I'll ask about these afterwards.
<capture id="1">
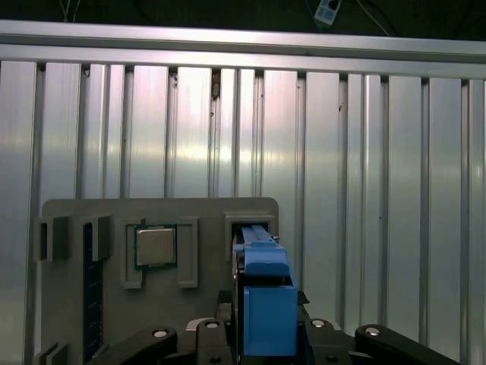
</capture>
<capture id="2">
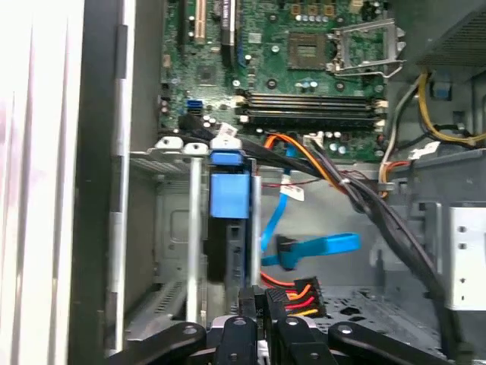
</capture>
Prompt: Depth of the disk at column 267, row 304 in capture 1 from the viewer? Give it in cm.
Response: 11.5 centimetres

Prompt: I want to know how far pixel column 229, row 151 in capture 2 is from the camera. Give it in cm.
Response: 18.3 centimetres

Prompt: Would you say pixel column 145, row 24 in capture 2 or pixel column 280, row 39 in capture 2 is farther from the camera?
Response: Pixel column 280, row 39 in capture 2

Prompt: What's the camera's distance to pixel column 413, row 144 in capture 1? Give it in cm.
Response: 28.5 centimetres

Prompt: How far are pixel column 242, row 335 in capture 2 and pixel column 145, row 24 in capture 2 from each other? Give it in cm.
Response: 25.8 centimetres

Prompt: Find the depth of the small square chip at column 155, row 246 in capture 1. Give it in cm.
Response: 25.4 centimetres

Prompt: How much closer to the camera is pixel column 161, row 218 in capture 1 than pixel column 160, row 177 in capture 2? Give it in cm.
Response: 6.9 centimetres

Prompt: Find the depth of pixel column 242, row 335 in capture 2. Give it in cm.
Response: 10.4 centimetres

